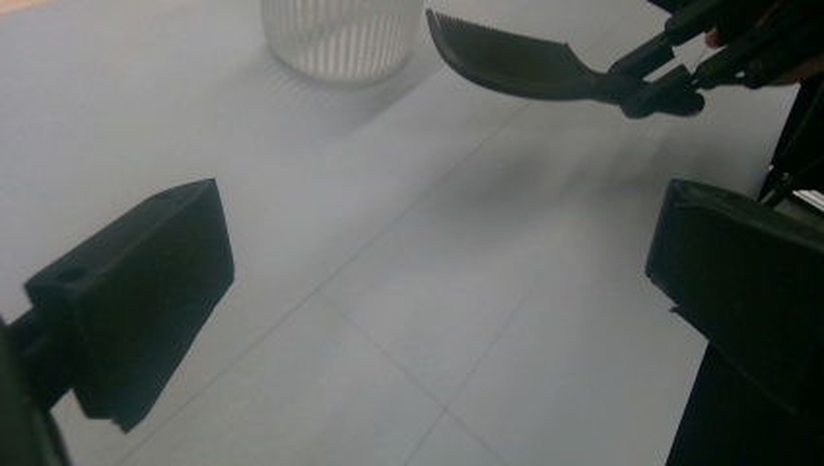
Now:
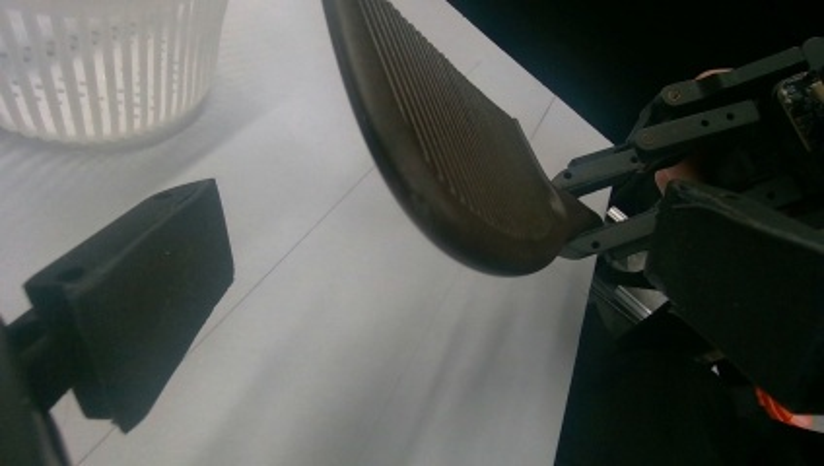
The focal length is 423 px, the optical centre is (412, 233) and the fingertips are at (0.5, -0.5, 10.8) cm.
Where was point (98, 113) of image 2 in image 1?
[345, 62]
